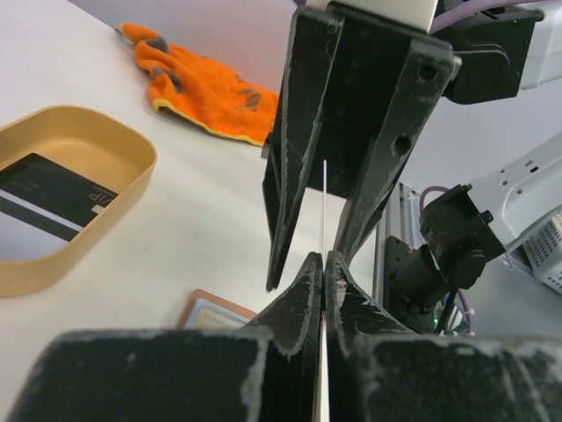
Q: gripper has to go left to reach the tan tray at x=127, y=149?
a. Yes
b. No
A: a
